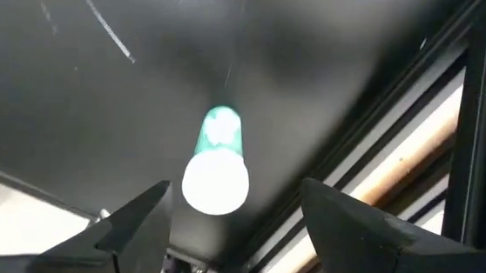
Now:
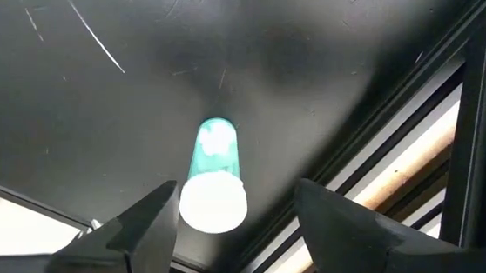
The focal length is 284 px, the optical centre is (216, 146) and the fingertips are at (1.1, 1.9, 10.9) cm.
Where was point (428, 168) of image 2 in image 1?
[432, 155]
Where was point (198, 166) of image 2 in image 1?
[202, 150]
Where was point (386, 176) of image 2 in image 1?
[390, 164]
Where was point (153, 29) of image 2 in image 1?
[164, 21]
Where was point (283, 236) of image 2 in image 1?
[290, 224]
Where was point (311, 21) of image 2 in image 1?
[313, 17]
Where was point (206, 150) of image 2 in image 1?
[211, 138]
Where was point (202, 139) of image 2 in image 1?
[207, 127]
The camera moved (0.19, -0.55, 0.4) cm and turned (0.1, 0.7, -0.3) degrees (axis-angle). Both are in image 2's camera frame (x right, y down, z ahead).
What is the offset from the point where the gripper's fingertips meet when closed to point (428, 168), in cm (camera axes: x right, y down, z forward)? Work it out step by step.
In image 1: (432, 155)
Lens distortion: small, but there's too little parallax to triangulate reliably
Depth by eye ≈ 14.7 cm
Right of the camera = (x − centre x) × depth ÷ focal length = (428 − 216) × 14.7 ÷ 284 = 11.0 cm
Down from the camera = (y − centre y) × depth ÷ focal length = (168 − 146) × 14.7 ÷ 284 = 1.1 cm
From the fingertips = (right, down, depth) − fingertips = (11.0, 1.1, 14.7) − (1.1, 1.9, 10.9) = (9.9, -0.8, 3.8) cm
Between the fingers? no
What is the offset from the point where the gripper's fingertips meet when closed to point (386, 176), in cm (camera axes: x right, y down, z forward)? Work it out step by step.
In image 1: (390, 164)
Lens distortion: small
Corrected for the turn = (390, 164) rotated by (-0.1, -0.7, 0.3) degrees = (385, 165)
Disparity in y = 165 − 176 = -11 px
Pixels from centre = 165 − 146 = 19 px
Depth = (focal length × move down − pixels from centre × move ahead) ÷ disparity = (284 × (-0.55) − 19 × 0.4) ÷ (-11) = (-156.2 − 7.6) ÷ (-11) = -163.8 ÷ (-11) = 14.9 cm
Right of the camera = (x − centre x) × depth ÷ focal length = (386 − 216) × 14.9 ÷ 284 = 8.9 cm
Down from the camera = (y − centre y) × depth ÷ focal length = (176 − 146) × 14.9 ÷ 284 = 1.6 cm
From the fingertips = (right, down, depth) − fingertips = (8.9, 1.6, 14.9) − (1.1, 1.9, 10.9) = (7.8, -0.3, 4.0) cm
Between the fingers? no
